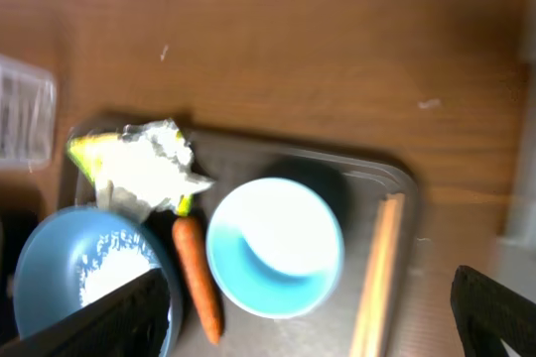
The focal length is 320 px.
Input: Would a small rightward shift of the gripper, as seen by the wrist camera, take it toward or away from the carrot?
Output: away from
Input: To tap the carrot on the edge nearest to the gripper, which edge should the gripper aim for, right or left as seen by the camera?
Output: right
